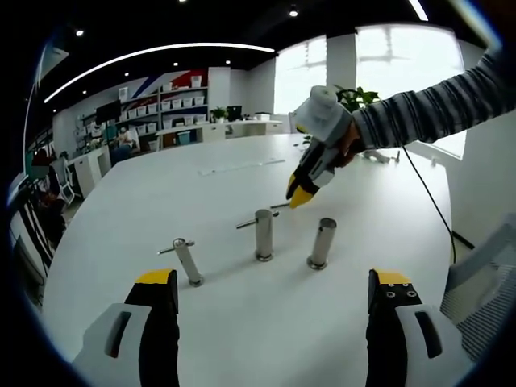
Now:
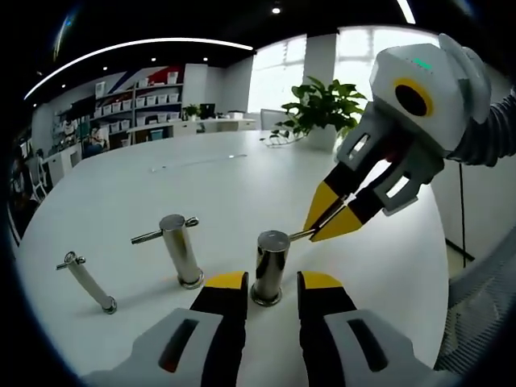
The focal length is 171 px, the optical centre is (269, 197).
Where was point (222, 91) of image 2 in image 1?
[248, 93]
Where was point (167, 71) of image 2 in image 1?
[190, 75]
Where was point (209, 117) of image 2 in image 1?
[236, 119]
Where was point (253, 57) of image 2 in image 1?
[275, 59]
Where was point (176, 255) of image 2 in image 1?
[262, 237]
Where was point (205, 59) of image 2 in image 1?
[227, 62]
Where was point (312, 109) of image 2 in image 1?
hidden
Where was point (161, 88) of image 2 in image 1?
[186, 91]
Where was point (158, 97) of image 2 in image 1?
[183, 101]
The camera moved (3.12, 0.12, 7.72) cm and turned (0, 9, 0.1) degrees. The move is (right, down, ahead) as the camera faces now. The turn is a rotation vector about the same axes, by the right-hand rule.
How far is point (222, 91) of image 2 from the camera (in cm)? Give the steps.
Match in image 1: (248, 93)
Lens distortion: too large to triangulate
Depth: about 462.5 cm
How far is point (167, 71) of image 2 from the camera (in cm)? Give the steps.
Match in image 1: (190, 75)
Lens distortion: too large to triangulate
Depth: about 329.4 cm
